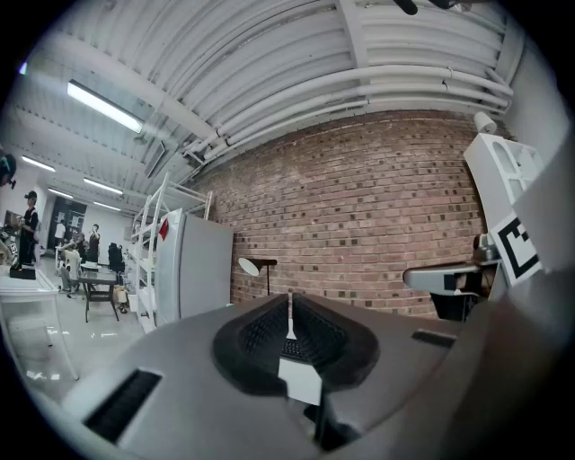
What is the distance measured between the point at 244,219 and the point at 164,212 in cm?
137.4

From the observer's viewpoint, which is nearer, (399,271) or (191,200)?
(399,271)

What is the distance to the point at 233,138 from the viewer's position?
1.31 m

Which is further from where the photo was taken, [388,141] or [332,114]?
[332,114]

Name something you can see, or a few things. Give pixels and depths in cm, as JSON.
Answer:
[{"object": "lamp", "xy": [256, 264], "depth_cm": 79.5}]

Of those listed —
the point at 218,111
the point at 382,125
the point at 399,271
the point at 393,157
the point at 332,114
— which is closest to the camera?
the point at 399,271

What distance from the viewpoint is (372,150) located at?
906mm

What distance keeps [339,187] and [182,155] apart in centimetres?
212.7

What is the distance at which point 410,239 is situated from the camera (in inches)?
27.53

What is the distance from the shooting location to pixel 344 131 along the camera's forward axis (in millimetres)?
1042

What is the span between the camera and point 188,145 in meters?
1.54

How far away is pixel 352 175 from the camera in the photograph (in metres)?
0.95

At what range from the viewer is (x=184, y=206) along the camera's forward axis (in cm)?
162.0

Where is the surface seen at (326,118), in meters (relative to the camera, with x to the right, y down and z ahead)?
(0.395, -1.144, 1.138)

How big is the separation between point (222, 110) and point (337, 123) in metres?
1.37

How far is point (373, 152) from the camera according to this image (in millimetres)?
900

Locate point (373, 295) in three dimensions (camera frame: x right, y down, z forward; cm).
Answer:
(54.4, 42.3, 73.6)

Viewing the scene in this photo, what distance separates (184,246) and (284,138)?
1.41 metres
